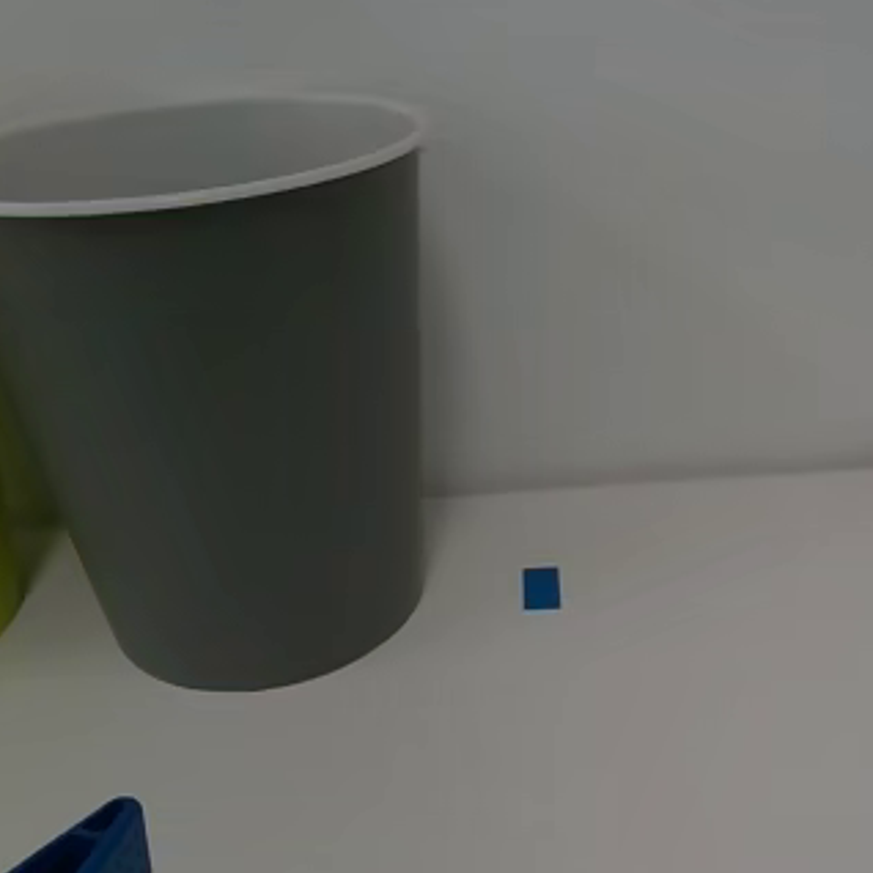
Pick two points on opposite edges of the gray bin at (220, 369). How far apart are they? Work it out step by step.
Real size ≈ 27.2 cm
Edge pixels: (161, 109), (165, 680)
Size in the image = sqrt((165 - 161)^2 + (680 - 109)^2) = 571 px
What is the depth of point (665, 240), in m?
0.572
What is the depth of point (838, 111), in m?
0.541
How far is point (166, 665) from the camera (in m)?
0.488
